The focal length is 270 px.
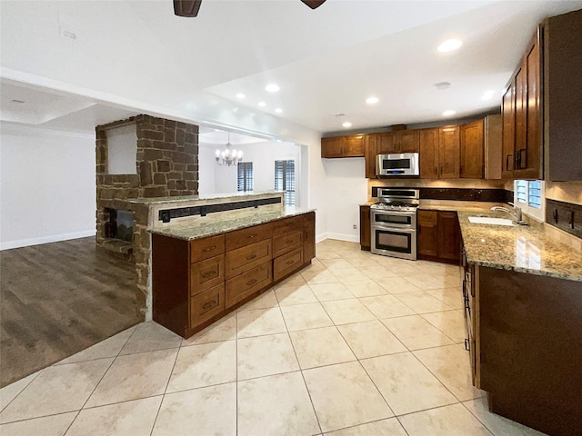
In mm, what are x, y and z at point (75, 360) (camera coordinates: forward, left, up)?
(2061, 1664, -1101)

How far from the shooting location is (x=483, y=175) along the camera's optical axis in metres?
4.16

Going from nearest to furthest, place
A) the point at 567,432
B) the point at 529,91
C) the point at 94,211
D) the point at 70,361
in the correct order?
the point at 567,432, the point at 529,91, the point at 70,361, the point at 94,211

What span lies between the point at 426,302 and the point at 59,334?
144 inches

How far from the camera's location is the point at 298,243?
3887 millimetres

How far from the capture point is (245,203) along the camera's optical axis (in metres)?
3.62

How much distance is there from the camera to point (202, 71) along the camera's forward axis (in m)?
2.68

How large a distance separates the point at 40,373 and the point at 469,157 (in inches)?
221

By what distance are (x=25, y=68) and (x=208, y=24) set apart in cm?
132

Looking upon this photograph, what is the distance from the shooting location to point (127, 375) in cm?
189

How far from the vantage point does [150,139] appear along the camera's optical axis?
4273mm

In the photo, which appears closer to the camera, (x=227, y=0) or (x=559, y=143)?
(x=559, y=143)

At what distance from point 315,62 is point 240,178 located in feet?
21.2

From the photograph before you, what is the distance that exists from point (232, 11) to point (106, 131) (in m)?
4.61

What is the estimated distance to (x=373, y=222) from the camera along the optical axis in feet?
16.2

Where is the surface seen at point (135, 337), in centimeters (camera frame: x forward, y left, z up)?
(236, 138, -106)

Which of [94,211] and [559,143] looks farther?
[94,211]

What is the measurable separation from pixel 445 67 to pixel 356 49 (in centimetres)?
98

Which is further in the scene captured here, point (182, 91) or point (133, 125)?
point (133, 125)

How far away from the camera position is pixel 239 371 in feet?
6.34

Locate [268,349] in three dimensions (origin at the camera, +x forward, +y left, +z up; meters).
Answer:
(2.19, 0.18, -1.08)

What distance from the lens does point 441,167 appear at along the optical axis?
4574 millimetres

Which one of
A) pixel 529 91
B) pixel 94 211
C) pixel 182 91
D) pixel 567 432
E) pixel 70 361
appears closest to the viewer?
pixel 567 432
